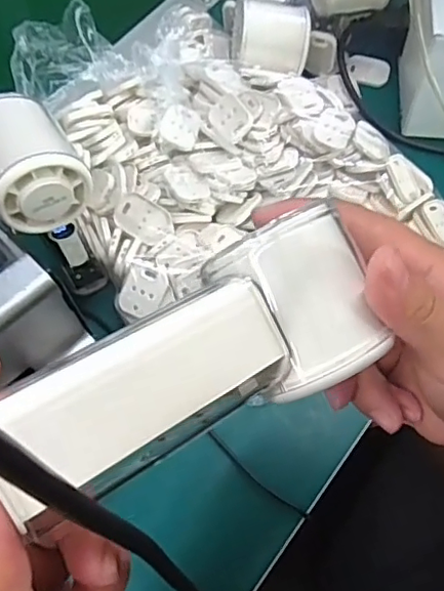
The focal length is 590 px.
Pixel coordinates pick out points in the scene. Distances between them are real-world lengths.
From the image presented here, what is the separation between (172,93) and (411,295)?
1.190 ft

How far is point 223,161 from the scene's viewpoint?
48.7 cm

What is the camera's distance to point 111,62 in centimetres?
50.2

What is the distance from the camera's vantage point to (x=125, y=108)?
50.2cm

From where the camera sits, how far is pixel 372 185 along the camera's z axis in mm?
475

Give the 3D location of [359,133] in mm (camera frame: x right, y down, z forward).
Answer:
(110, -127, 479)

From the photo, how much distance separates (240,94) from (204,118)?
3.4cm

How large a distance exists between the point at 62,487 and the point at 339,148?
394 mm

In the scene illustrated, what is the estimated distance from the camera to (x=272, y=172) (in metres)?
0.478

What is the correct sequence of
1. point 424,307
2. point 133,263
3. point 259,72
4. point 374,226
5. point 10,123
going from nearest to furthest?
point 424,307 → point 374,226 → point 10,123 → point 133,263 → point 259,72

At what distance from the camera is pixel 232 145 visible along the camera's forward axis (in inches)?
19.20

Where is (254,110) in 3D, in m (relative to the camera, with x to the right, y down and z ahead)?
(0.028, -0.144, 0.487)

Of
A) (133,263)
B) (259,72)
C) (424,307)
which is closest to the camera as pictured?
(424,307)

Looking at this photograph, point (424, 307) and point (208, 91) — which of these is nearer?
point (424, 307)

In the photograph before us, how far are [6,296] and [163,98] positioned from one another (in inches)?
10.02

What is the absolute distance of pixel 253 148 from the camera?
0.485m

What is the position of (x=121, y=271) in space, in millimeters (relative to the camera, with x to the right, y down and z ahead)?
(-72, -15, 445)

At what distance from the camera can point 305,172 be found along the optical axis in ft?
1.566

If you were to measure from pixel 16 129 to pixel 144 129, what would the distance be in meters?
0.145

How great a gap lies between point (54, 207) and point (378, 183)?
0.248 meters

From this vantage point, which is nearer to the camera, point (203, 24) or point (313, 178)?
point (313, 178)

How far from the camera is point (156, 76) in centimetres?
50.1

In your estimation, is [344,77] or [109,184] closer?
[109,184]
